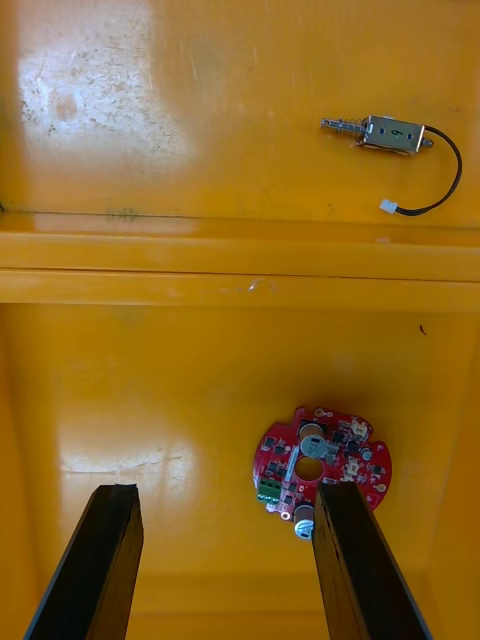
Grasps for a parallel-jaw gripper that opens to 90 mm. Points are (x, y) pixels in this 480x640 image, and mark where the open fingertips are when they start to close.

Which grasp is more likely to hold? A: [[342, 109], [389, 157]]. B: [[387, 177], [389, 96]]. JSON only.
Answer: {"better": "B", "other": "finger_hits_object"}

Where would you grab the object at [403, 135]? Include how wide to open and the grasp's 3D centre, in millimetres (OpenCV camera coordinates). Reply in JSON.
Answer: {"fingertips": [[357, 168], [375, 96]], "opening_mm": 37, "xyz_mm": [74, -96, 213]}

